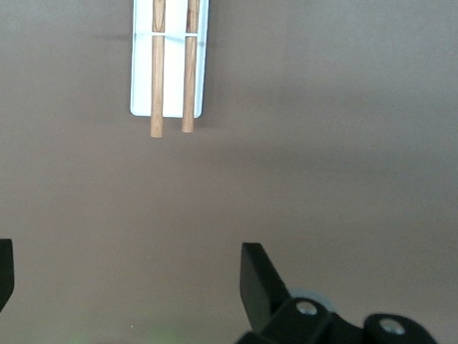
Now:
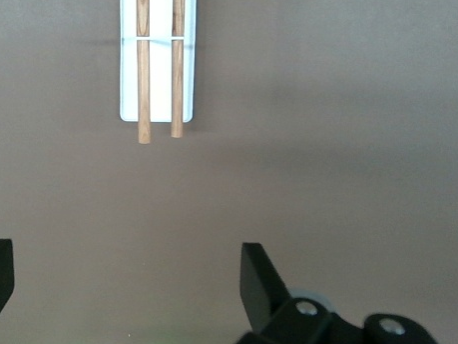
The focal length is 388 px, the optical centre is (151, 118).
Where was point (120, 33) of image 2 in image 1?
[132, 28]
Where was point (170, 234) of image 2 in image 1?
[175, 228]
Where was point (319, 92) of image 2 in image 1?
[327, 92]
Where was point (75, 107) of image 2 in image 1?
[86, 100]
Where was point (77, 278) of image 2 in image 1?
[82, 270]
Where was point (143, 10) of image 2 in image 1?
[159, 6]
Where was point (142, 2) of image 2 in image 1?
out of view
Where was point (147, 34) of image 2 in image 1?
[162, 30]
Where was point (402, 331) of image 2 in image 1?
on the gripper
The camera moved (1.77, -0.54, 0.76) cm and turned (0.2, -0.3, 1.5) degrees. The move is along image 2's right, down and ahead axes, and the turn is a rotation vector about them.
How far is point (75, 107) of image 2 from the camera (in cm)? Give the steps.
Match in image 1: (86, 100)
Lens distortion: small
With the camera's turn undone = (86, 100) rotated by (-0.2, 0.3, -1.5) degrees = (88, 103)
Disparity in x = 88 − 75 = 13 px
Pixels from centre = 88 − 151 = -63 px
Depth = (focal length × move right − pixels from centre × move ahead) / disparity = (388 × 1.77 − (-63) × 0.76) / 13 = (686.76 − (-47.88)) / 13 = 734.64 / 13 = 56.5 cm
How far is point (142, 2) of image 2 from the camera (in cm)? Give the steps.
Match in image 1: out of view, so can't triangulate
Depth ≈ 42.1 cm
